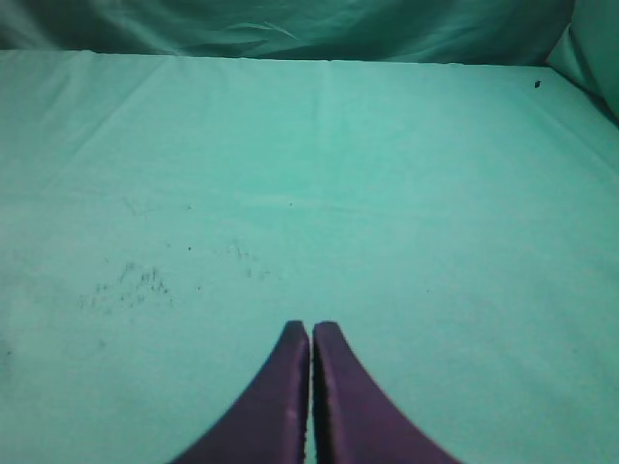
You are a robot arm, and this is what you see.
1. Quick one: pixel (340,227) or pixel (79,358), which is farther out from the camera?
I think pixel (340,227).
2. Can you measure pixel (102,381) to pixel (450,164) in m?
The distance is about 0.335 m.
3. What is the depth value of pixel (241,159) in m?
Close to 0.460 m.
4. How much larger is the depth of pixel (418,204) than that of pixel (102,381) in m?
By about 0.130 m.
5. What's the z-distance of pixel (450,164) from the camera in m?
It's 0.446 m away.
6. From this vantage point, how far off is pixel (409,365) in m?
I'd say 0.272 m.
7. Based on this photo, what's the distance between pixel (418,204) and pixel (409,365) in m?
About 0.161 m apart.
